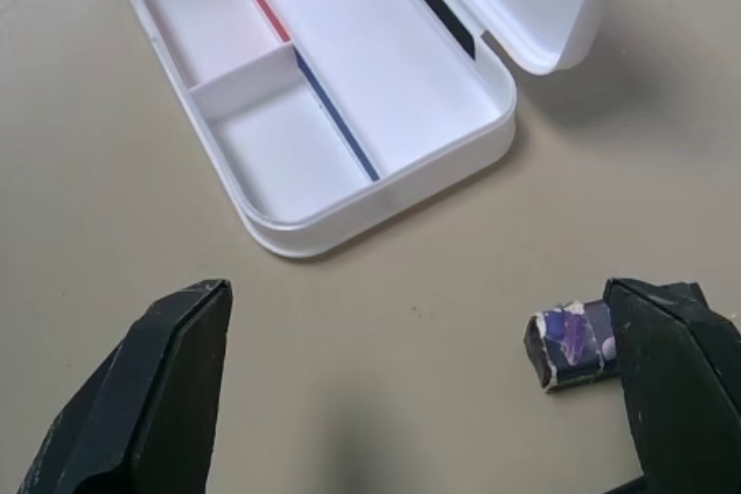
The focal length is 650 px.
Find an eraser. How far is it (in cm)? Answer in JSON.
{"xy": [572, 343], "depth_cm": 15.1}
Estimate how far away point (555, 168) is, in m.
0.185
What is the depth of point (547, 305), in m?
0.168
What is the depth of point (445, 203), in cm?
18.5
